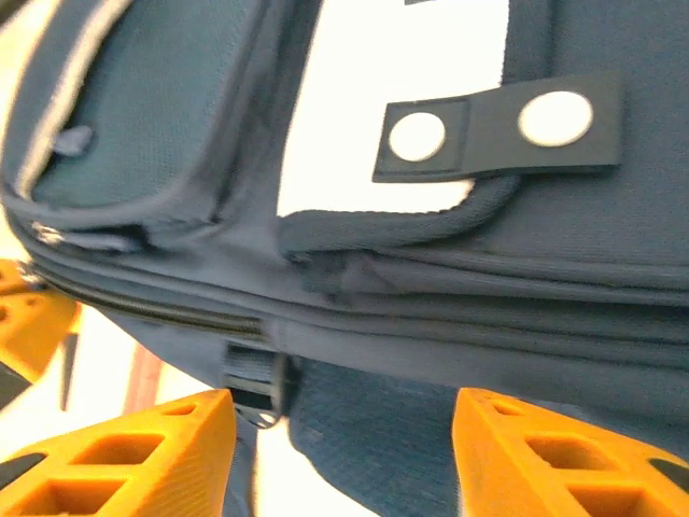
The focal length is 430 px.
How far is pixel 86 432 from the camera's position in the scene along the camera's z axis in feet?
0.23

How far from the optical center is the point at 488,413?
0.08 meters

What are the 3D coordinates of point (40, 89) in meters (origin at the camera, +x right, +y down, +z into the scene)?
(-0.136, -0.075, 0.189)

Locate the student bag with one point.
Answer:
[431, 323]

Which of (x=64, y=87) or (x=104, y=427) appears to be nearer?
(x=104, y=427)

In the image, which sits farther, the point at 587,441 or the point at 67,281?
the point at 67,281

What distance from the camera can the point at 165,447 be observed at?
0.07 meters

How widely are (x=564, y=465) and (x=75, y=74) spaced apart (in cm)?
22.7

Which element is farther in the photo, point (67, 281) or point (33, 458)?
point (67, 281)

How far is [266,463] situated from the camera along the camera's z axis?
10.04 inches

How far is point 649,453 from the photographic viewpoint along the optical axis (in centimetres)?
6.5

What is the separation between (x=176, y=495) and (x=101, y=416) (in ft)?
1.03

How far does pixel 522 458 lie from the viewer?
0.06 m

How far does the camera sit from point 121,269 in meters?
0.17

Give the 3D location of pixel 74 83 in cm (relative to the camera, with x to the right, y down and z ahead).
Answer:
(-11.9, -7.6, 18.6)

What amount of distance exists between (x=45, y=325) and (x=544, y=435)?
200 mm

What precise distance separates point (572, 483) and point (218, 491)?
65 millimetres

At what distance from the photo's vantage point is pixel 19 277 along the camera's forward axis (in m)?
0.19
